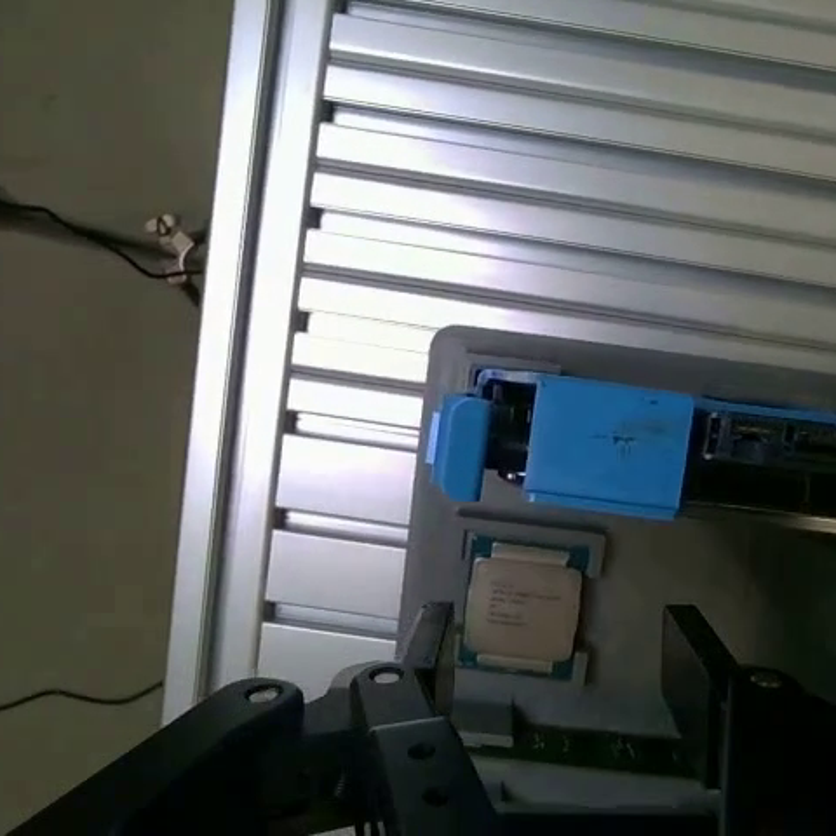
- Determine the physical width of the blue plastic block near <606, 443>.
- 2.5 centimeters
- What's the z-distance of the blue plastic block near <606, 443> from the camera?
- 10.9 centimeters
